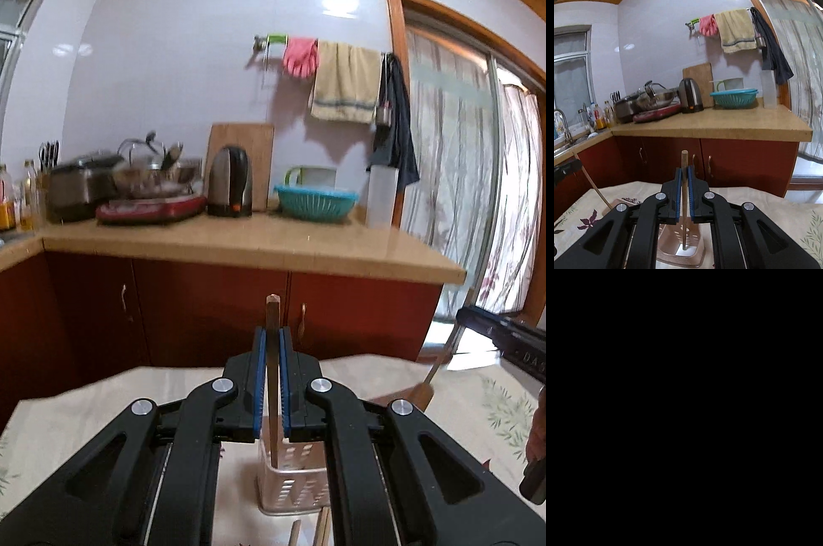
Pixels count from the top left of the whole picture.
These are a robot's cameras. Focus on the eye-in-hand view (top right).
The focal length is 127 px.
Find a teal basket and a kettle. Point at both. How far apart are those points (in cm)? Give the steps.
Teal basket: pixel (733, 98), depth ~ 61.9 cm
Kettle: pixel (690, 96), depth ~ 74.1 cm
Offset in the image plane ~ 23.2 cm
Depth offset = 74.1 - 61.9 = 12.2 cm
Straight-line distance = sqrt(offset in the image plane**2 + depth offset**2) = sqrt(23.2**2 + 12.2**2) = 26.2 cm
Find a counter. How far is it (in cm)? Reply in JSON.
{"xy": [714, 126], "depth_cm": 43.2}
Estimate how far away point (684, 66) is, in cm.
96.1
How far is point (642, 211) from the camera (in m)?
0.062
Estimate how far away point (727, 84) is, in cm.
69.8
